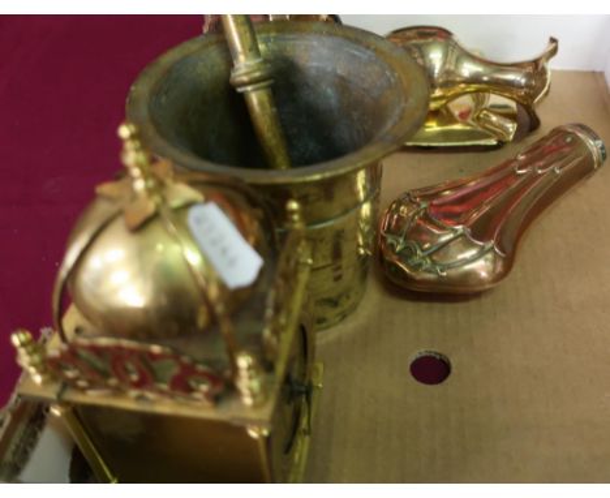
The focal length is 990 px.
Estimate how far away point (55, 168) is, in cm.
65.3
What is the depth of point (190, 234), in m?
0.355
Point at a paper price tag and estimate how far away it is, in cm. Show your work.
Pixel: (224, 245)
Endpoints: (194, 205), (250, 283)
Span in pixels = sqrt((250 - 194)^2 + (283 - 205)^2) = 96 px
Actual span ≈ 3.5 cm
Distance = focal length * actual span / span in pixels = 990 * 3.5 / 96 = 36.1 cm
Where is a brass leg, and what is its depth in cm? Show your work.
Pixel: (84, 442)
Endpoints: (59, 404), (112, 483)
Span in pixels = sqrt((112 - 59)^2 + (483 - 404)^2) = 95 px
Actual span ≈ 3.9 cm
Distance = focal length * actual span / span in pixels = 990 * 3.9 / 95 = 40.6 cm
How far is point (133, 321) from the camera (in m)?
0.359
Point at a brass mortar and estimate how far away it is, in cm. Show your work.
Pixel: (317, 123)
Endpoints: (171, 50), (377, 190)
Span in pixels = sqrt((377 - 171)^2 + (190 - 50)^2) = 249 px
Actual span ≈ 11.8 cm
Distance = focal length * actual span / span in pixels = 990 * 11.8 / 249 = 46.9 cm
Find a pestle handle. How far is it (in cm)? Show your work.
Pixel: (256, 89)
Endpoints: (232, 16), (280, 168)
Span in pixels = sqrt((280 - 232)^2 + (168 - 16)^2) = 159 px
Actual span ≈ 7.3 cm
Distance = focal length * actual span / span in pixels = 990 * 7.3 / 159 = 45.5 cm
